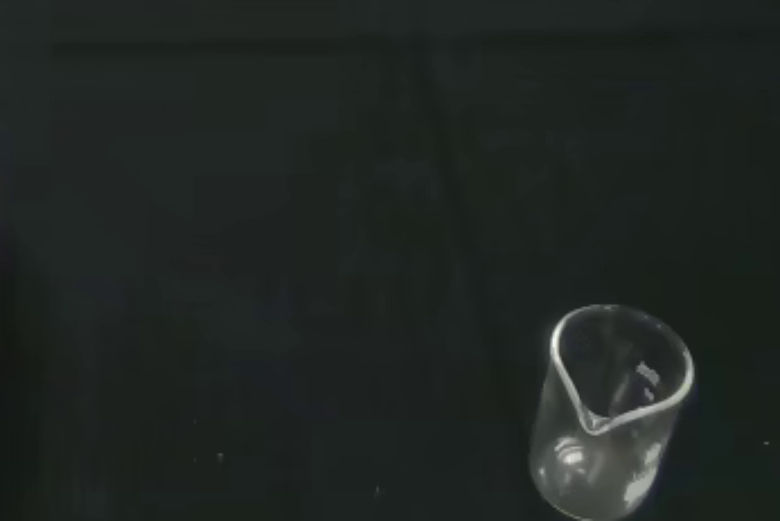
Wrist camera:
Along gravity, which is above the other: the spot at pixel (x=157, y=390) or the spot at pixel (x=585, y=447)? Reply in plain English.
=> The spot at pixel (x=585, y=447) is higher.
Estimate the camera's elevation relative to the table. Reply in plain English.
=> It's 49.6 cm up.
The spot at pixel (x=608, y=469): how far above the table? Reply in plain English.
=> Its height is 3.7 cm.
